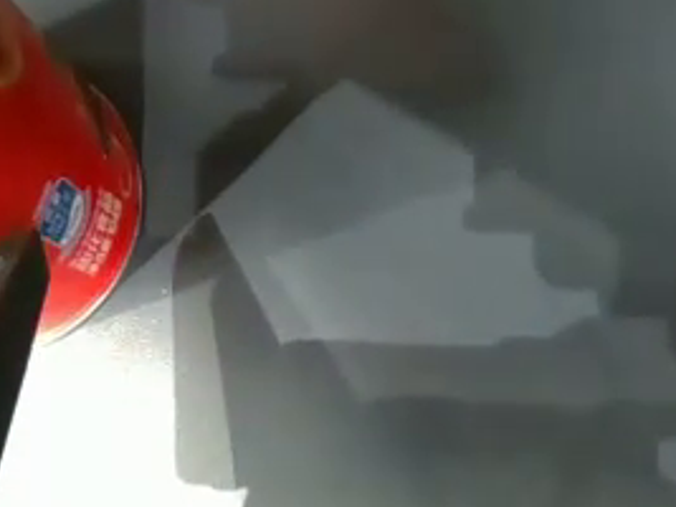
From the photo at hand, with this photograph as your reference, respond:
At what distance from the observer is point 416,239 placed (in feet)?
0.63

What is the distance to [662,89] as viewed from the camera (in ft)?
0.65

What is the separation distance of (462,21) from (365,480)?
0.11 meters

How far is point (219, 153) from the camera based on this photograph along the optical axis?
19.8 centimetres

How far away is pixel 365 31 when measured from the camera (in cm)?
20.3

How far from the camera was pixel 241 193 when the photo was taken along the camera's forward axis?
19.6 centimetres

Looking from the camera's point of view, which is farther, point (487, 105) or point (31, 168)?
point (487, 105)

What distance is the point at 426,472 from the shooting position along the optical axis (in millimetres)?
181

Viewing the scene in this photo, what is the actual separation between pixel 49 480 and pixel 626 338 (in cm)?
13.3

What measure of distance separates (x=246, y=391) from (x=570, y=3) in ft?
0.39

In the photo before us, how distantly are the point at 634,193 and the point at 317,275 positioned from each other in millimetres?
75

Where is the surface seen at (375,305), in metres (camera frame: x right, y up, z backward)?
(0.009, -0.012, -0.189)

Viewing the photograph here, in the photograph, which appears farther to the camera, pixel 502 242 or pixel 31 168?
pixel 502 242

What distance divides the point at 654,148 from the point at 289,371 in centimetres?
9.8

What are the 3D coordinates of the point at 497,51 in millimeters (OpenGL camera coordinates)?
(38, 48, -201)

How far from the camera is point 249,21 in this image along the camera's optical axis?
0.672ft

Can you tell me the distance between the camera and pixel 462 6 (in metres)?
0.20

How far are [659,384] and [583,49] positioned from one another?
8.0cm

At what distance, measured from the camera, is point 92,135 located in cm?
16.5

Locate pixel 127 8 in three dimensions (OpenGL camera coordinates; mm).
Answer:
(-52, 61, -207)

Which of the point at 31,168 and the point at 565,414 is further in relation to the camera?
the point at 565,414
